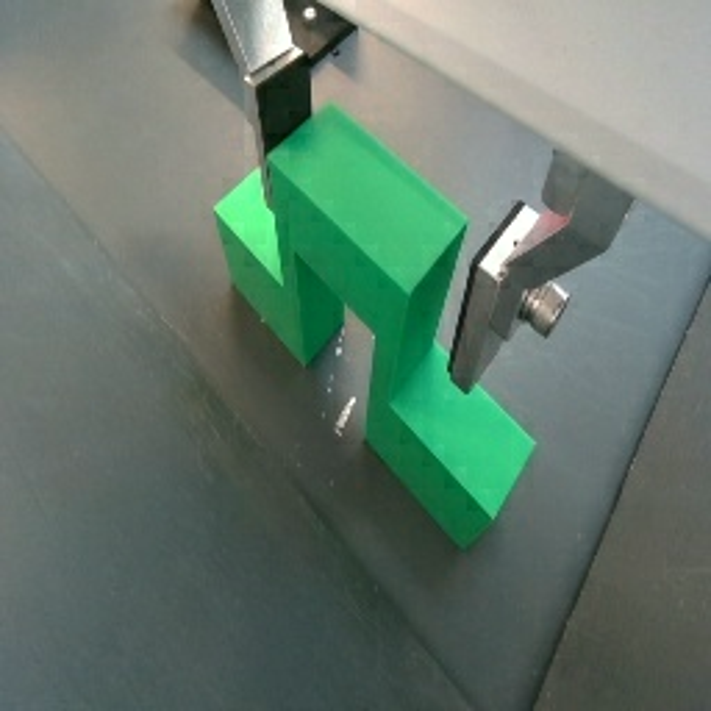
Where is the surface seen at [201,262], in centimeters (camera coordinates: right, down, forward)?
(-8.5, -4.1, 25.2)

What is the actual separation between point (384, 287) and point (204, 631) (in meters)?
0.09

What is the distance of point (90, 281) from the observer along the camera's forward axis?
21.4 cm

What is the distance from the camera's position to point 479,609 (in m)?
0.19

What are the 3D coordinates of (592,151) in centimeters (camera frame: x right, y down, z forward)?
(3.7, -2.3, 6.4)

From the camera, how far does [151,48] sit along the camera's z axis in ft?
1.07

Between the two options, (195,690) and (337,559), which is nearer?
(195,690)

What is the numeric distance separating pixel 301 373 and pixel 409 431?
73mm

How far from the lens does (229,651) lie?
0.410ft

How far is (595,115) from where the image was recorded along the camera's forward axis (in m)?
0.06

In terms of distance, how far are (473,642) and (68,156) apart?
0.32 metres

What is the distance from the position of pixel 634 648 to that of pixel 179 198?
284 millimetres

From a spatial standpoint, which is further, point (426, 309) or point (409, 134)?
point (409, 134)

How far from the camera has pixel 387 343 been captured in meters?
0.15

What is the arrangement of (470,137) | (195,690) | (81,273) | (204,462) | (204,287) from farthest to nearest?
(470,137), (204,287), (81,273), (204,462), (195,690)

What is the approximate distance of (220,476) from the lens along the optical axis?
0.565 ft

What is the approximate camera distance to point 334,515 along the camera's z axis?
0.657 ft

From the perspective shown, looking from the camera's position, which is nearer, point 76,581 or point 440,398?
point 76,581

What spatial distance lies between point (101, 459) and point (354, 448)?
0.11 meters

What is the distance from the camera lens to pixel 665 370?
23.1 centimetres

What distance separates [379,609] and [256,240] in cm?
13.3

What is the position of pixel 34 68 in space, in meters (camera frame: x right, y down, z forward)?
(-0.229, -0.158, 0.314)

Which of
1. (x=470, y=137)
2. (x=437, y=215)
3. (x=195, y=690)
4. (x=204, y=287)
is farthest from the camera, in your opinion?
(x=470, y=137)
